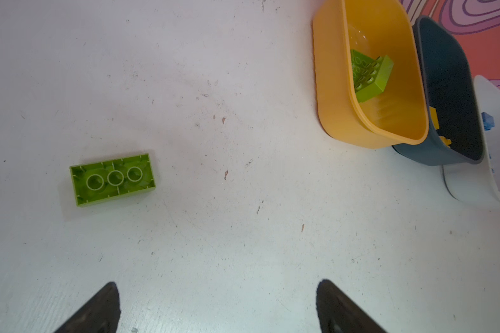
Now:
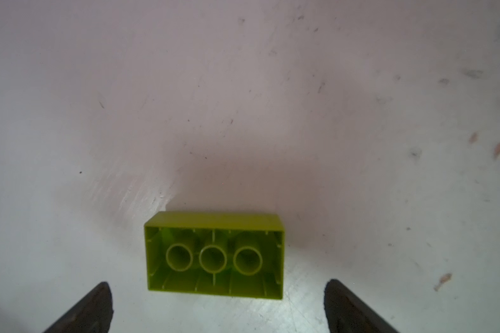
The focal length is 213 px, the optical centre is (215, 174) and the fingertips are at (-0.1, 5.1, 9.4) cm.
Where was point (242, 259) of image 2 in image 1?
[131, 174]
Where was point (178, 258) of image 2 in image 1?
[94, 183]
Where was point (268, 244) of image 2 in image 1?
[144, 166]
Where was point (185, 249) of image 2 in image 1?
[98, 176]
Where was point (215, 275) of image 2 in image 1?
[118, 187]
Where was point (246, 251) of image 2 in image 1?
[132, 169]
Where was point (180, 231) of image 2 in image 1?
[93, 167]
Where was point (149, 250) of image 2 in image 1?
[75, 182]
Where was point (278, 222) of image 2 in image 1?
[146, 155]
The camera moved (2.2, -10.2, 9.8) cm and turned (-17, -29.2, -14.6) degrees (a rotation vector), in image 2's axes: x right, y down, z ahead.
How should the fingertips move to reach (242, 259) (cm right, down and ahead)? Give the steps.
Match in image 1: (131, 174)
Lens distortion: small
Corrected for the turn = (131, 174) rotated by (17, 29.2, 14.6) degrees = (253, 103)
Disparity in y = 103 - 259 = -156 px
Pixels from centre = 103 - 174 = -71 px
Depth = (focal length * move down - pixels from centre * move ahead) / disparity = (213 * (-10.2) - (-71) * 9.8) / (-156) = (-2172.6 - (-695.8)) / (-156) = -1476.8 / (-156) = 9.5 cm
Right of the camera ≈ 1.2 cm
Down from the camera ≈ 3.5 cm
Offset = (right, down, depth) - fingertips = (1.2, 3.5, 9.5) - (-0.1, 5.1, 9.4) = (1.3, -1.6, 0.1) cm
Would closing now pinch that exact spot? maybe
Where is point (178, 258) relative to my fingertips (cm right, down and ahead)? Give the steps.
Match in image 1: (94, 183)
Lens distortion: small
Corrected for the turn = (94, 183) rotated by (17, 29.2, 14.6) degrees = (220, 106)
Disparity in y = 106 - 258 = -152 px
Pixels from centre = 106 - 174 = -68 px
Depth = (focal length * move down - pixels from centre * move ahead) / disparity = (213 * (-10.2) - (-68) * 9.8) / (-152) = (-2172.6 - (-666.4)) / (-152) = -1506.2 / (-152) = 9.9 cm
Right of the camera ≈ -1.7 cm
Down from the camera ≈ 3.6 cm
Offset = (right, down, depth) - fingertips = (-1.7, 3.6, 9.9) - (-0.1, 5.1, 9.4) = (-1.6, -1.5, 0.5) cm
Would closing now pinch that exact spot? maybe
